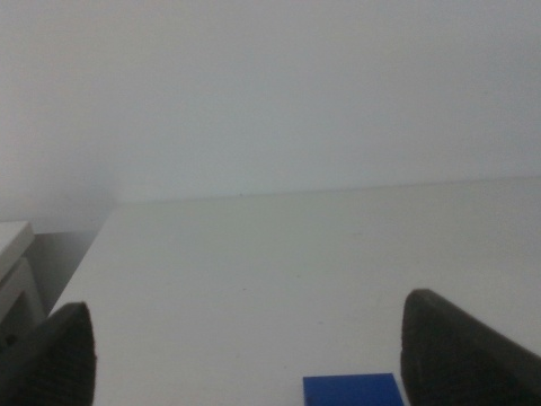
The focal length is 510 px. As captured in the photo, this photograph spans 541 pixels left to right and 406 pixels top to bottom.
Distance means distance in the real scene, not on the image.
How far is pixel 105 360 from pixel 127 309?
64 millimetres

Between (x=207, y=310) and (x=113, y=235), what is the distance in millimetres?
200

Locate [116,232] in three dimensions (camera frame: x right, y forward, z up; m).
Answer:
(-0.178, 0.582, -0.035)

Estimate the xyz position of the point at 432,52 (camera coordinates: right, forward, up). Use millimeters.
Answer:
(177, 574, 165)

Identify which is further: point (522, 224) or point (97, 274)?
point (522, 224)

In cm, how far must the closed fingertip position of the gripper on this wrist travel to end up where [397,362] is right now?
27.5

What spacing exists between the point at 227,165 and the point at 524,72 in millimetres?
350

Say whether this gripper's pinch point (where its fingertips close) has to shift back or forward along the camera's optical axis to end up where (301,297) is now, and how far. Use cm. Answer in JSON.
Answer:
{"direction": "forward", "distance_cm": 32.2}

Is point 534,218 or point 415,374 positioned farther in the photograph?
point 534,218

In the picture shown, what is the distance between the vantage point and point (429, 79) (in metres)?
0.586

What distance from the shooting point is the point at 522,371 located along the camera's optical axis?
0.269 feet

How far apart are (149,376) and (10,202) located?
0.397 metres

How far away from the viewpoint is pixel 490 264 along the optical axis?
1.544ft

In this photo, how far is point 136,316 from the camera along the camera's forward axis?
43.1cm

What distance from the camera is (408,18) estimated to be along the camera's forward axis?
0.559m

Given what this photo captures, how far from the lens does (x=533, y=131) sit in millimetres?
614

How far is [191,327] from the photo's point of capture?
0.412 metres

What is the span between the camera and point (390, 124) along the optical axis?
608 millimetres

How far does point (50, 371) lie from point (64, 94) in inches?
21.98

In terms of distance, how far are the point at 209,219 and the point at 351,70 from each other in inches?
9.22

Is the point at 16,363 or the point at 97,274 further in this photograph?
the point at 97,274

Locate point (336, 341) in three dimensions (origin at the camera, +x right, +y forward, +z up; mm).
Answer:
(49, 388, -104)

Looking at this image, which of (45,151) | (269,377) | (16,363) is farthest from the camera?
(45,151)

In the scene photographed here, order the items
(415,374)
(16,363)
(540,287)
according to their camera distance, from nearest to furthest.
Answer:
(16,363) < (415,374) < (540,287)

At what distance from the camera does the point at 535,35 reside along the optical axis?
22.35 inches

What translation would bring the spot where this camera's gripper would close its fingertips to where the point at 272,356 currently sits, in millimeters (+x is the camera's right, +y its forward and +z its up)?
(4, 257, -84)

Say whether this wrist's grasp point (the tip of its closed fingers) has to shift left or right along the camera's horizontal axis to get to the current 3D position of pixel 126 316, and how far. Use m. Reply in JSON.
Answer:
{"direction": "left", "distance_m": 0.120}
